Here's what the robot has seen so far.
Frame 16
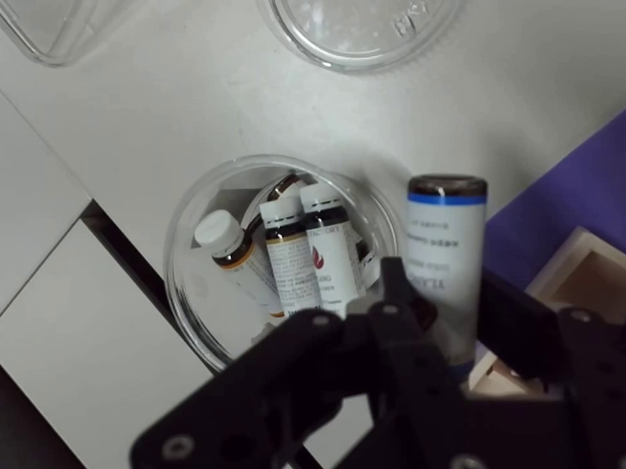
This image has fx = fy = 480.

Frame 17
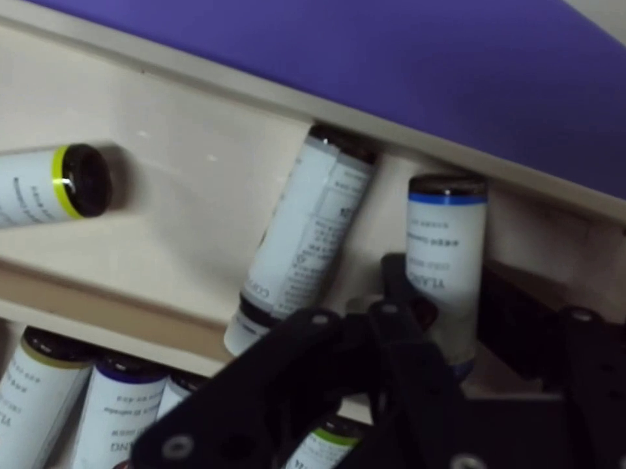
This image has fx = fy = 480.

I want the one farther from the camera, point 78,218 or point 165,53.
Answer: point 78,218
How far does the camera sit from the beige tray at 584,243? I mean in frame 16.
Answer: 8.7 inches
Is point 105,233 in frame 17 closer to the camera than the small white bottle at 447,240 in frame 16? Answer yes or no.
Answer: no
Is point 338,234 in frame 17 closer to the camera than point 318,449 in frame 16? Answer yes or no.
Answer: yes
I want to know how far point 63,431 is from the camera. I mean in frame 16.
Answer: 16.2 inches
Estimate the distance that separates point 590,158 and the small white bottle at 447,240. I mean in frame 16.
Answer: 6.0 inches
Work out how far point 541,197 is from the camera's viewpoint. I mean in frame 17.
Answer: 5.9 inches
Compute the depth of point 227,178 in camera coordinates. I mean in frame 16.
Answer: 9.7 inches
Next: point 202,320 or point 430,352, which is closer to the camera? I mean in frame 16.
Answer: point 430,352
